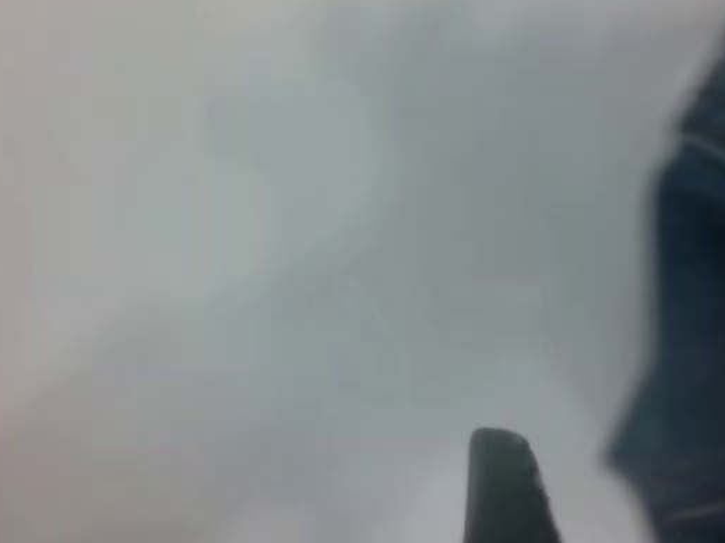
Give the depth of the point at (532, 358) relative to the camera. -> 23.6 cm
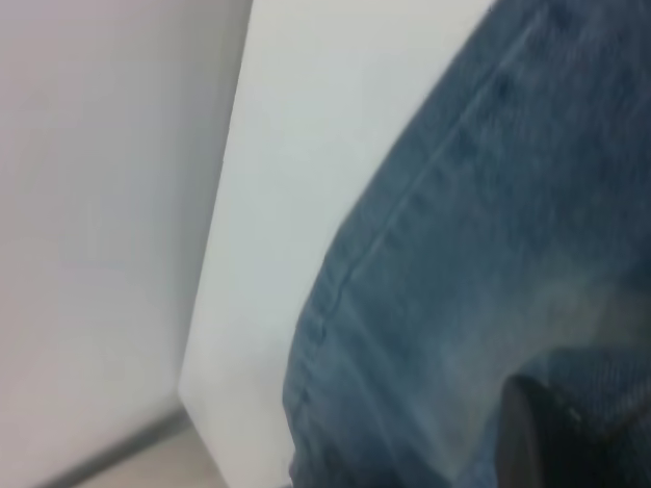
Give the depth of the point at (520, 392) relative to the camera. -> 11.9 cm
